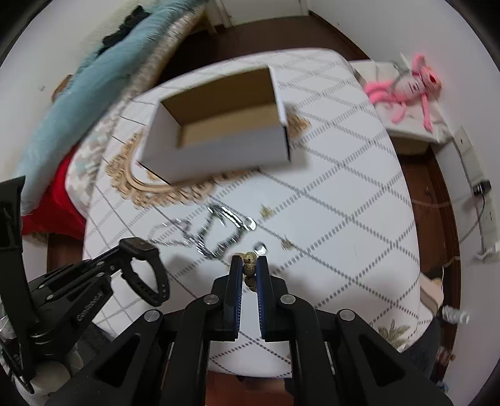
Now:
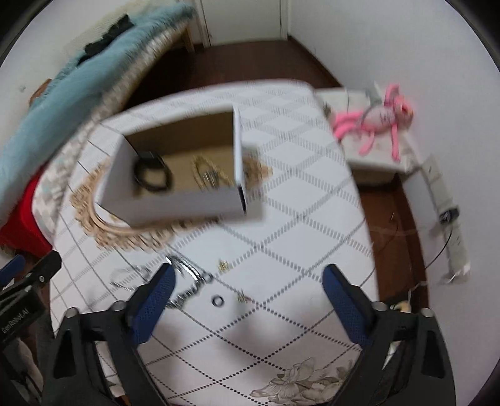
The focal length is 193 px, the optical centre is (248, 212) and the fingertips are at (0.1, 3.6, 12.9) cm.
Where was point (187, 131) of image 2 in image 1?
[225, 91]
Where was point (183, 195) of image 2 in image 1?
[226, 139]
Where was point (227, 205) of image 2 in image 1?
[269, 150]
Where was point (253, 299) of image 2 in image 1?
[297, 245]
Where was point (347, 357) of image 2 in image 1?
[391, 314]
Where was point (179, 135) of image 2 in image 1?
[217, 95]
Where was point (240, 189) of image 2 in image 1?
[285, 129]
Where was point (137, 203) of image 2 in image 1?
[180, 153]
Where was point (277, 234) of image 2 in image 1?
[319, 181]
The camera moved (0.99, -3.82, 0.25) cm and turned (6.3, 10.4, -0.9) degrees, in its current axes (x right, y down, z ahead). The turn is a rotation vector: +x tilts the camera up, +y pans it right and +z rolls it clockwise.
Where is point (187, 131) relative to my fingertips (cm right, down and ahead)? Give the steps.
Match in image 1: (225, 91)
Lens distortion: too large to triangulate
Depth by eye ≈ 24.7 cm
Right of the camera ≈ -8.7 cm
Down from the camera ≈ -11.5 cm
Offset = (right, down, depth) - fingertips = (-8.7, -11.5, 24.7) - (0.1, 3.6, 12.9) = (-8.8, -15.1, 11.8) cm
Between the fingers? no
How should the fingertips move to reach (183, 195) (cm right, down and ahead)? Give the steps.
Match in image 1: (226, 139)
Lens distortion: too large to triangulate
Depth by eye ≈ 18.3 cm
Right of the camera ≈ -6.5 cm
Down from the camera ≈ -1.6 cm
Offset = (right, down, depth) - fingertips = (-6.5, -1.6, 18.3) - (0.1, 3.6, 12.9) = (-6.6, -5.2, 5.4) cm
Between the fingers? no
